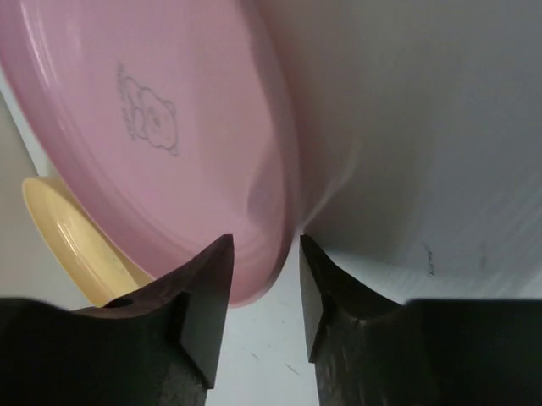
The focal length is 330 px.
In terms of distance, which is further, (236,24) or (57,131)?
(57,131)

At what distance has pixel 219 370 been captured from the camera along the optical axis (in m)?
0.31

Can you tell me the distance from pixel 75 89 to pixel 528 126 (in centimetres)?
21.7

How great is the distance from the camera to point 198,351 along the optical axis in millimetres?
84

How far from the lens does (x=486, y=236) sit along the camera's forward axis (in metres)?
0.10

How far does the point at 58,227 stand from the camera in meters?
0.37

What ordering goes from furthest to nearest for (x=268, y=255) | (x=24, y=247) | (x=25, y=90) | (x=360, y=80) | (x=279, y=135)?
1. (x=24, y=247)
2. (x=25, y=90)
3. (x=268, y=255)
4. (x=279, y=135)
5. (x=360, y=80)

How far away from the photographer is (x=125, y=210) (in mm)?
218

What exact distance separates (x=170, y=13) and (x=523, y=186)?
13.1 cm

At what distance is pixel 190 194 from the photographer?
176 millimetres

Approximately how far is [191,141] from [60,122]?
0.11 m

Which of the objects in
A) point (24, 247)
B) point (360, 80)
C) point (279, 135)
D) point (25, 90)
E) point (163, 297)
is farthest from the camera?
point (24, 247)

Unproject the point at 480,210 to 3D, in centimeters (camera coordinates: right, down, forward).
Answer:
(6.0, 0.3, 9.8)

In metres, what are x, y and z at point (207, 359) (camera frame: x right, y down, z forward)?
(-0.021, 0.046, 0.096)

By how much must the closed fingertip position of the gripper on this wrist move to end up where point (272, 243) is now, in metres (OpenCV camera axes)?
(0.003, 0.000, 0.002)

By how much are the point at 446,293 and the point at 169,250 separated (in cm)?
15.5

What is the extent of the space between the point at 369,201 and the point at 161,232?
14.1 centimetres

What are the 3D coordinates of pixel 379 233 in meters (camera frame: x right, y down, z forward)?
(0.038, 0.012, 0.123)

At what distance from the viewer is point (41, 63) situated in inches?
7.62

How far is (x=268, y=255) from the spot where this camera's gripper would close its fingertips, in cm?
0.8

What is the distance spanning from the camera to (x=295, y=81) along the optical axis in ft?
0.36

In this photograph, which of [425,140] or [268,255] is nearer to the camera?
[425,140]

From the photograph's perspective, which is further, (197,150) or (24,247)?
(24,247)

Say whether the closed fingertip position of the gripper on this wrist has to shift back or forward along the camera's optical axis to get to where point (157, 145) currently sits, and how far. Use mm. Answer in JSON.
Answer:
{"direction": "forward", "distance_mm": 23}

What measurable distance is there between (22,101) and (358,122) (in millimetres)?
201

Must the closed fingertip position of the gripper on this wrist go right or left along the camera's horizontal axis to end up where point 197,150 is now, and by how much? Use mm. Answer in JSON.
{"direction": "left", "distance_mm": 32}

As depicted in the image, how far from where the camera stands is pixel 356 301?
0.08m
